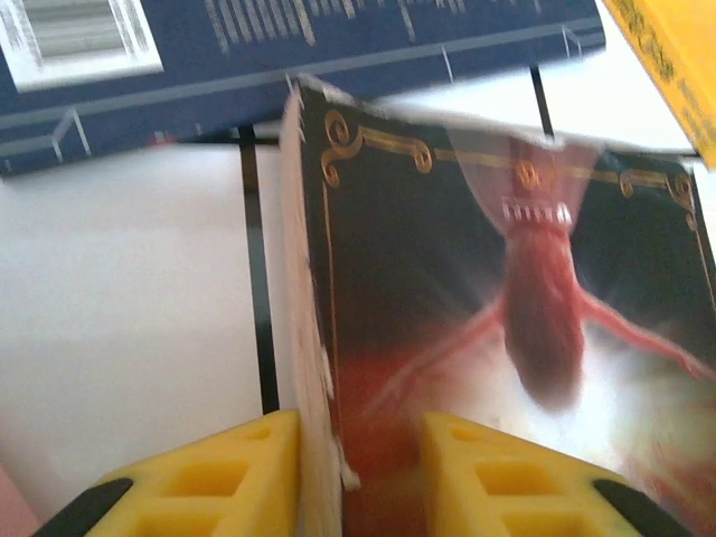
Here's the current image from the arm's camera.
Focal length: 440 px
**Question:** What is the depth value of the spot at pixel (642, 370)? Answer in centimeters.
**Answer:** Roughly 12.4 cm

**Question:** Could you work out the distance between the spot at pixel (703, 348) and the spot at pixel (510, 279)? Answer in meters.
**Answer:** Roughly 0.073 m

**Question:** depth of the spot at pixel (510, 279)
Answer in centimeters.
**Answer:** Roughly 11.3 cm

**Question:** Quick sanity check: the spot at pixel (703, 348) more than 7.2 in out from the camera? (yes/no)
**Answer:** No

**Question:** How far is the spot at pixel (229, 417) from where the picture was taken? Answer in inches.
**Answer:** Roughly 3.9 in

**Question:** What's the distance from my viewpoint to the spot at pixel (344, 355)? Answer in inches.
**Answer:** Roughly 3.6 in

